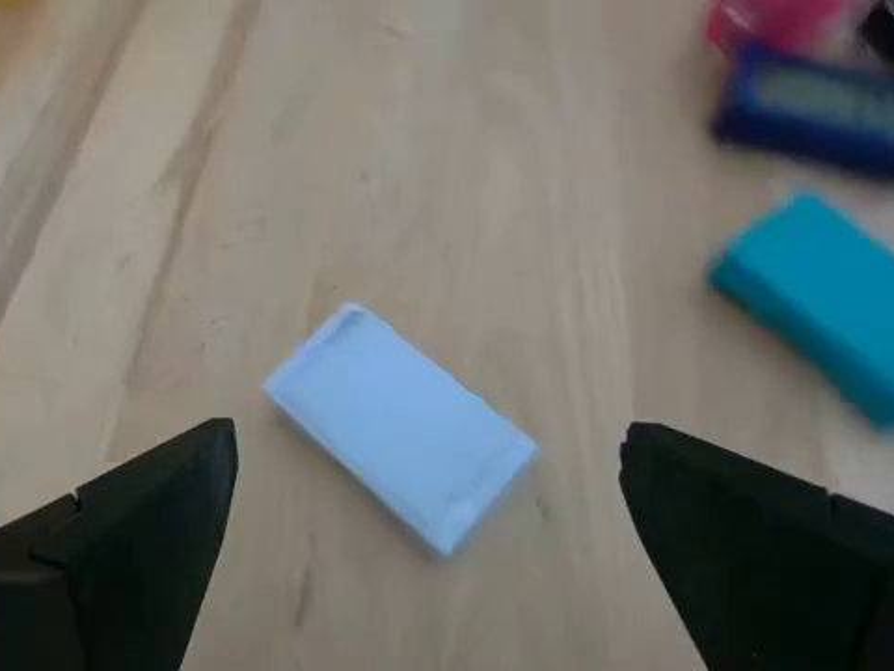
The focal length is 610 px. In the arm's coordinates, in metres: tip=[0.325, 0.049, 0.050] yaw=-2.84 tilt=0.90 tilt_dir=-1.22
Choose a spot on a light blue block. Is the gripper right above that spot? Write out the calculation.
Light blue block: at (866, 315)
Going straight down, the gripper lands at: (421, 515)
Error right in the picture ≈ 0.117 m
Error up in the picture ≈ 0.047 m
Picture right, in the arm's axes = (cos(yaw), sin(yaw)) = (cos(-2.84), sin(-2.84)) = (-0.955, -0.297)
Picture up, in the arm's axes = (-sin(yaw), cos(yaw)) = (0.297, -0.955)
Move = error right × picture right + error up × picture up = 0.117 × (-0.955, -0.297) + 0.047 × (0.297, -0.955) = (-0.098, -0.080) m
New position = tip + move = (0.325, 0.049) + (-0.098, -0.080) = (0.227, -0.031) m
Distance to move = √((-0.098)² + (-0.080)²) = 0.127 m
Lined up (within 0.02 m)? 0.127 ≥ 0.02, so no
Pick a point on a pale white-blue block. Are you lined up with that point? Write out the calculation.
Pale white-blue block: at (414, 435)
Going straight down, the gripper lands at: (421, 515)
Error right in the picture ≈ -0.001 m
Error up in the picture ≈ 0.020 m
Picture right, in the arm's axes = (cos(yaw), sin(yaw)) = (cos(-2.84), sin(-2.84)) = (-0.955, -0.297)
Picture up, in the arm's axes = (-sin(yaw), cos(yaw)) = (0.297, -0.955)
Move = error right × picture right + error up × picture up = -0.001 × (-0.955, -0.297) + 0.020 × (0.297, -0.955) = (0.007, -0.019) m
New position = tip + move = (0.325, 0.049) + (0.007, -0.019) = (0.332, 0.030) m
Distance to move = √(0.007² + (-0.019)²) = 0.02025 m
Lined up (within 0.02 m)? 0.02025 ≥ 0.02, so no
